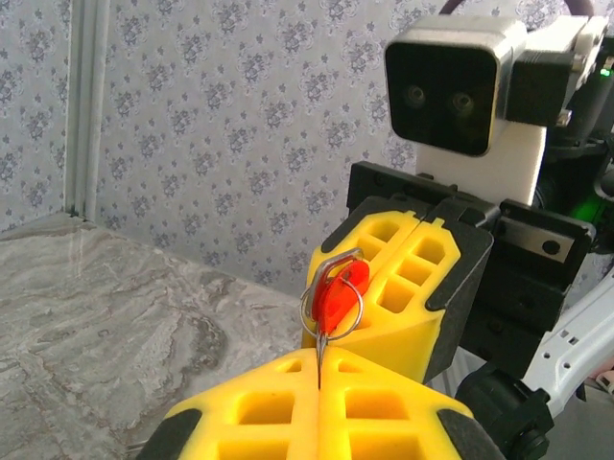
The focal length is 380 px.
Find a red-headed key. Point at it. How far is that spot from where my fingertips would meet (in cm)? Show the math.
Where the fingertips would meet: at (317, 372), depth: about 9.3 cm
Red-headed key: at (338, 299), depth: about 11.0 cm
Forward = object depth - fingertip depth = 11.0 - 9.3 = 1.7 cm
Right of the fingertips: about 0.6 cm
Down from the fingertips: about -1.5 cm
Straight-line distance = sqrt(forward^2 + right^2 + down^2) = sqrt(1.7^2 + 0.6^2 + (-1.5)^2) = 2.3 cm
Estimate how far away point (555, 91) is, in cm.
11.8
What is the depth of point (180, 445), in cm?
5.5
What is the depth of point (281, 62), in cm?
64.0
